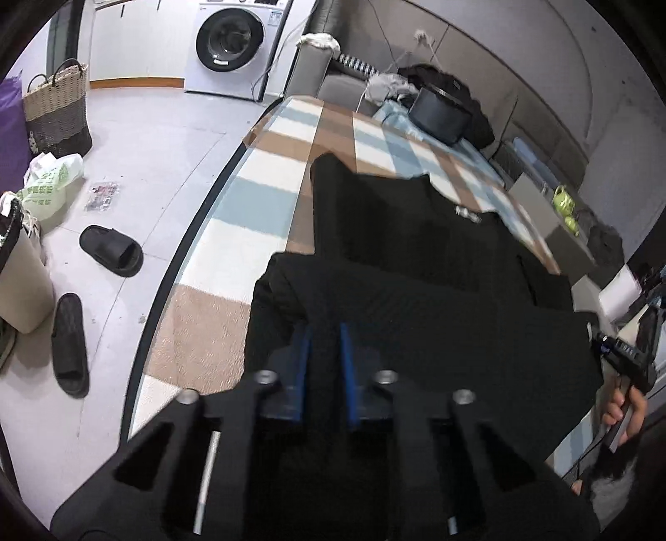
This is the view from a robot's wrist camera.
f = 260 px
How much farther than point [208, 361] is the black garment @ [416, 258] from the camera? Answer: about 10cm
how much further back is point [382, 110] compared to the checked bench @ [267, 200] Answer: about 108cm
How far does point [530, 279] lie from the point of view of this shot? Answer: about 30cm
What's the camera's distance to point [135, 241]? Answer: about 66cm
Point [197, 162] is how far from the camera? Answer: about 104cm
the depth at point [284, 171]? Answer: about 28cm
